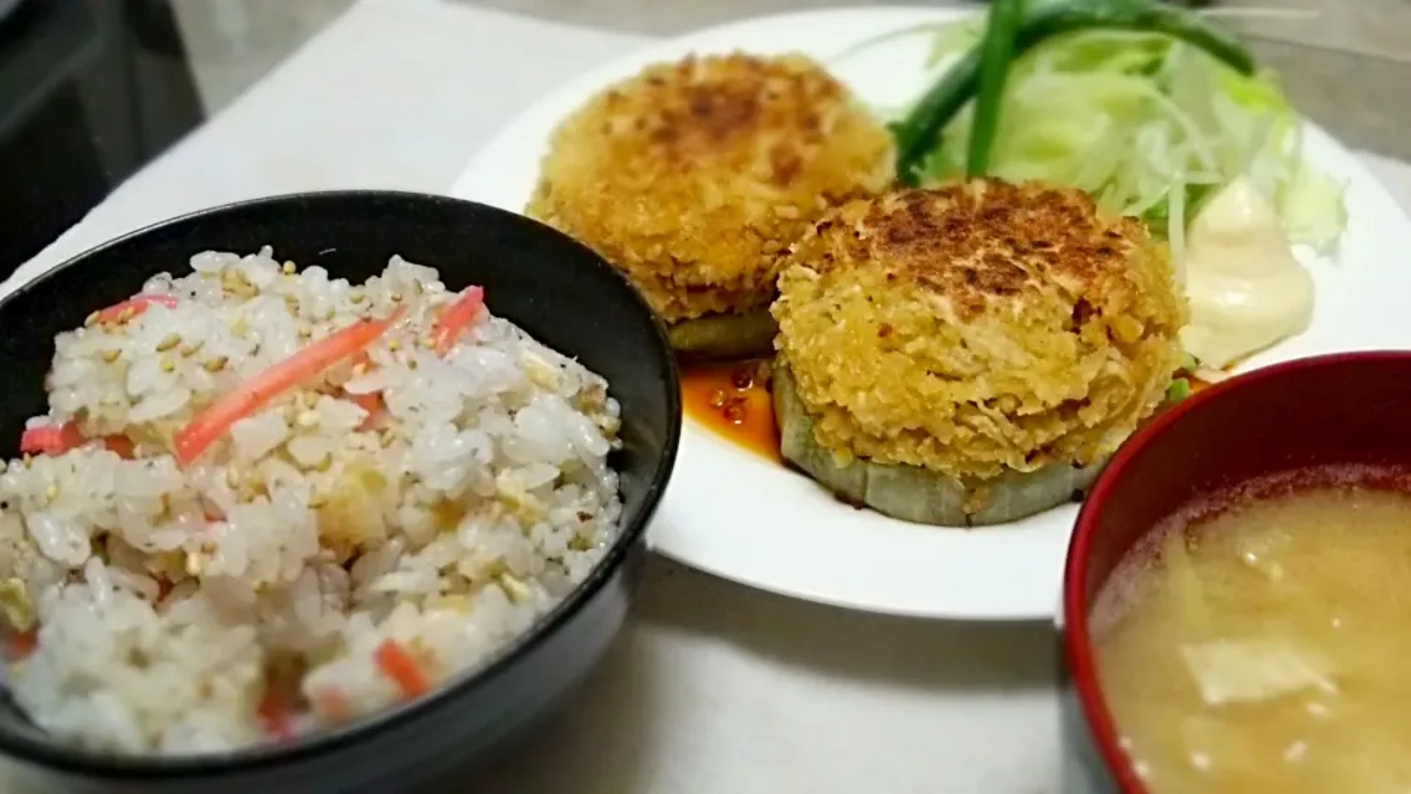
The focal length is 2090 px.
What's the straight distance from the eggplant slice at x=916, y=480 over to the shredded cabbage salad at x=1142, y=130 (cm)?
Roughly 13.6cm
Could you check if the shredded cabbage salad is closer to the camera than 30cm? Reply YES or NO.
NO
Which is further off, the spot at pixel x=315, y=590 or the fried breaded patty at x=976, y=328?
The fried breaded patty at x=976, y=328
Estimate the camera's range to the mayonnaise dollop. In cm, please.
Roughly 42.6cm
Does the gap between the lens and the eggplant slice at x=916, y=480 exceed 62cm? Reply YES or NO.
NO
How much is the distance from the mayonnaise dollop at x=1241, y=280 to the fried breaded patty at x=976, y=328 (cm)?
Roughly 7.8cm
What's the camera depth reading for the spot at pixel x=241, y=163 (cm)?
Roughly 49.7cm
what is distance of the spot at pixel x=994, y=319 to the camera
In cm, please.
Roughly 37.8cm
